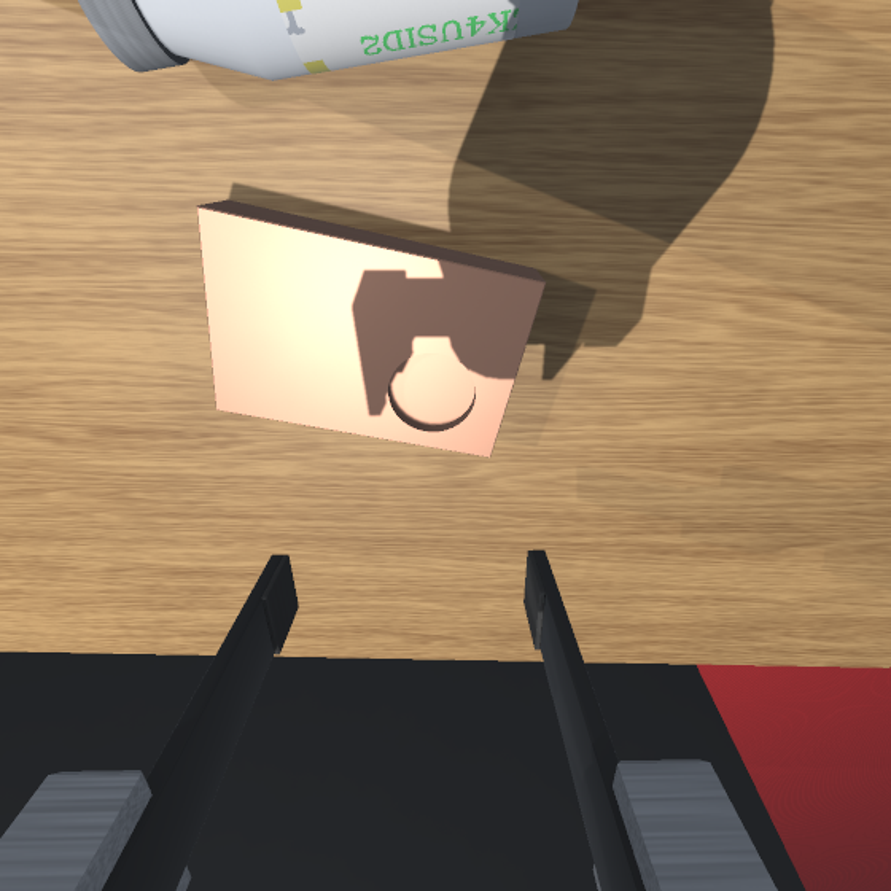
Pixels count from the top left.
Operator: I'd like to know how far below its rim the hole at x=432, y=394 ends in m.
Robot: 0.006m
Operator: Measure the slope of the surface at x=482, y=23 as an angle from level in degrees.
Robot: 64°
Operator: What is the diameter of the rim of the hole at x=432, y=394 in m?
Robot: 0.036m
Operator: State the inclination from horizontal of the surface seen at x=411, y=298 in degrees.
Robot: 0°
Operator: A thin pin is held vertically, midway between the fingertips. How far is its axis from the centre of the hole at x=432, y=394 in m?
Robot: 0.017m
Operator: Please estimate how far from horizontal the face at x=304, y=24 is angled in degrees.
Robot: 43°
